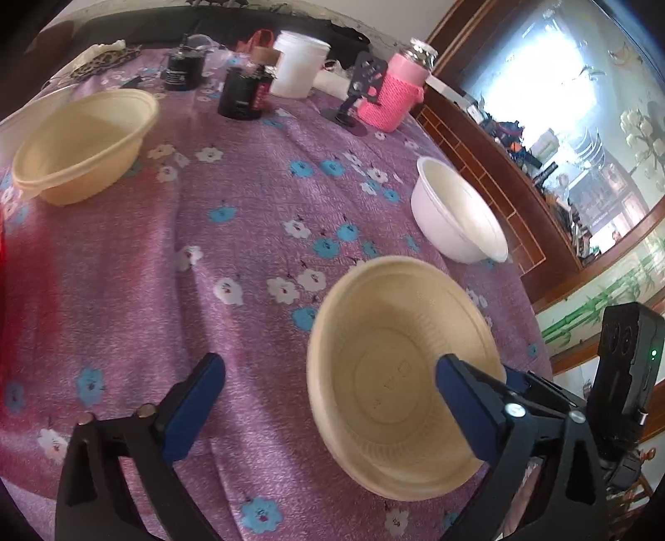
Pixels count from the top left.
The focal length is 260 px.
- Estimate the distance from the camera to the wooden cabinet at pixel 499,175. [inches] Format: JSON
- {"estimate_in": 30.3}
- How far does the camera sit from the pink-sleeved bottle at pixel 394,92? [inches] Format: JSON
- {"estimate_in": 12.5}
- Find the depth of the white tub at pixel 296,62. [inches] Format: JSON
- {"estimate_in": 10.6}
- Please tell me the depth of the purple flowered tablecloth at pixel 233,257 as seen from the camera. [inches] Format: JSON
- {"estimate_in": 6.2}
- Work out how far the pink-sleeved bottle at pixel 394,92 is from the wooden cabinet at pixel 499,175. [inches] Format: JSON
- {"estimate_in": 28.2}
- Any idea how far the purple flowered tablecloth at pixel 233,257 is from the beige bowl at pixel 400,374? [inches] Format: JSON
- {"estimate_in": 5.5}
- So is the beige bowl at pixel 400,374 further from the camera than 3 inches, would you say? Format: JSON
- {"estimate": true}
- Guess how far the black stand at pixel 357,95 is from the lens. [inches] Format: JSON
- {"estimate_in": 12.1}
